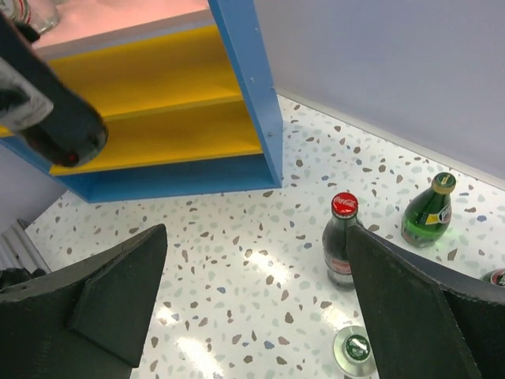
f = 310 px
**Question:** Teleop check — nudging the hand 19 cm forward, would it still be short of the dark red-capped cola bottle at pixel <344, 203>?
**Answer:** Nope

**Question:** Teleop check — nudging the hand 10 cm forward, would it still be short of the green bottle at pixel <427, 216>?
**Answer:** Yep

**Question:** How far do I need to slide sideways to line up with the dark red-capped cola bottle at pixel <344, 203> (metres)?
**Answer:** Right: 0.091 m

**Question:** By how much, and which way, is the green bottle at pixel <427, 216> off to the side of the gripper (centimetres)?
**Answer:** Right: 25.5 cm

